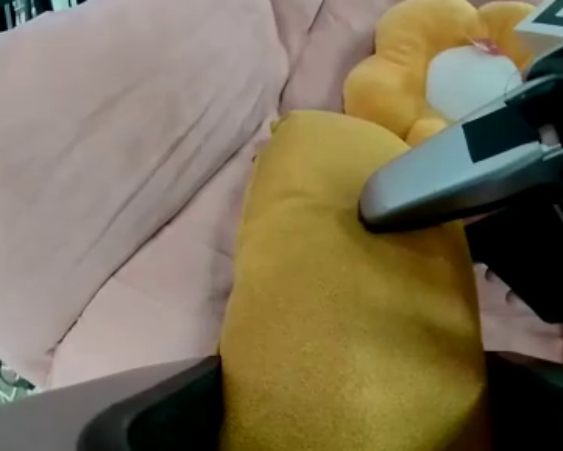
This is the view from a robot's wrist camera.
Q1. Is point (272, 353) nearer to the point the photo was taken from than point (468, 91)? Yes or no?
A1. yes

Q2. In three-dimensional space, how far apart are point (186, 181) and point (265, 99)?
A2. 5.5 inches

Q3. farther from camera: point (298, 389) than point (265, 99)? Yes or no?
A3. no

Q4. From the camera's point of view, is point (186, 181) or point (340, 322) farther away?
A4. point (186, 181)

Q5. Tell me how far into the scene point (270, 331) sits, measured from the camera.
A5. 3.4 inches

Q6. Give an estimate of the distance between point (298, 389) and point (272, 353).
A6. 0.6 inches

